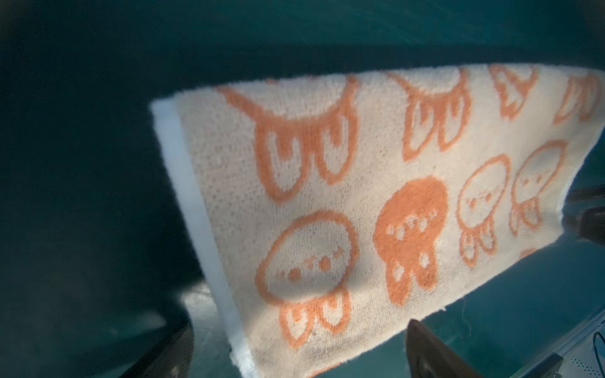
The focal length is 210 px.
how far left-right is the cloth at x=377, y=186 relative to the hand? 1.5 inches to the right, approximately.
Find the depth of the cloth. Its depth is about 4.0 inches.
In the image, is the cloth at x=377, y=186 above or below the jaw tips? The cloth at x=377, y=186 appears above the jaw tips in the image.
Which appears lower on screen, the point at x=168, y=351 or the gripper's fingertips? The point at x=168, y=351 is lower in the photo.
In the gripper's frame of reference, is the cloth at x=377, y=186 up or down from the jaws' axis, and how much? It's 1.8 inches up.
